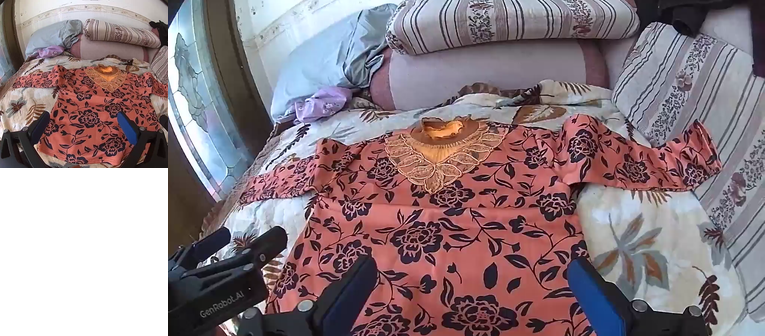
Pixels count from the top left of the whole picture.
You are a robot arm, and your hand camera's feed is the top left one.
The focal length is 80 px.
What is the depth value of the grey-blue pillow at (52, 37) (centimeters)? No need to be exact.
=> I'd say 63 cm.
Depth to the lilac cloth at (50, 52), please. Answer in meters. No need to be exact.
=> That's 0.58 m.
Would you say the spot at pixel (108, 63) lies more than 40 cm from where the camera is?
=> yep
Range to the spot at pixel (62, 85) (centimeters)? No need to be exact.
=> The camera is 38 cm from the spot at pixel (62, 85).
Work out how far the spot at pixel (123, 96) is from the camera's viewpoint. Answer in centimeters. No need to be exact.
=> Maybe 34 cm.
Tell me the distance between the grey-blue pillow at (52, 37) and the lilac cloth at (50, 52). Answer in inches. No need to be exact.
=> Straight line: 7 in.
